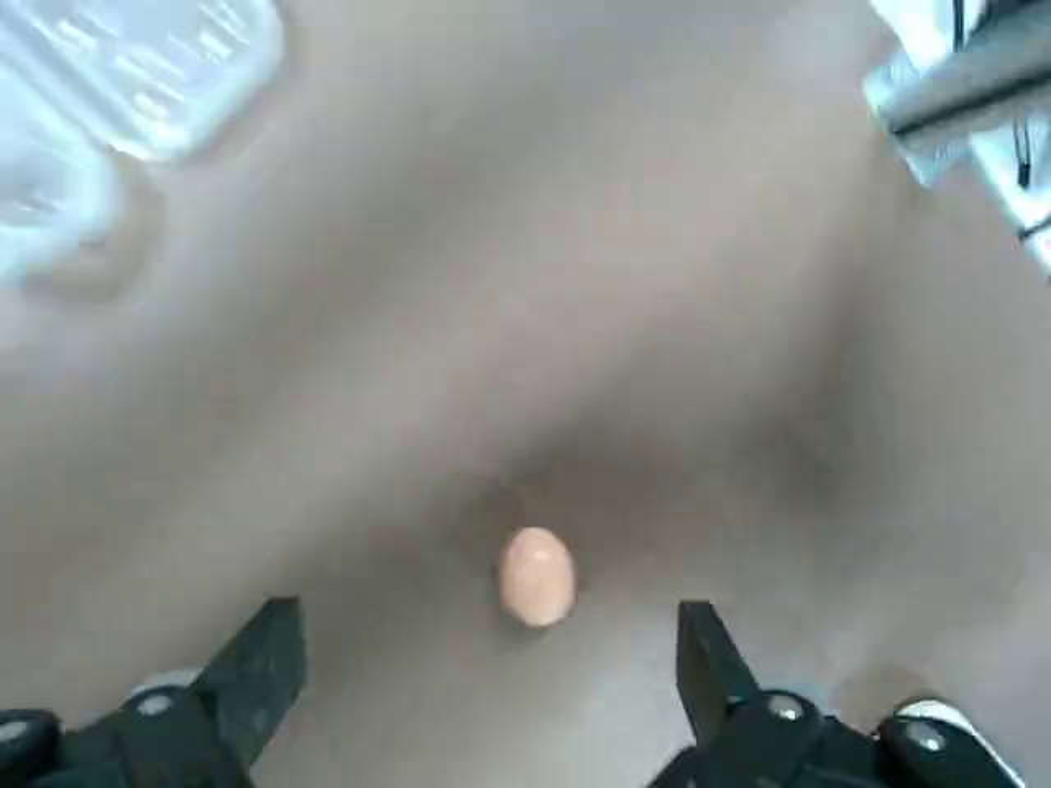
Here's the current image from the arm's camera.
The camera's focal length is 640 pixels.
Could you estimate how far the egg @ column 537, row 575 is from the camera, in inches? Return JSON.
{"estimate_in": 15.1}

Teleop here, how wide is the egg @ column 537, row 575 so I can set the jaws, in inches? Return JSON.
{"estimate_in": 1.8}

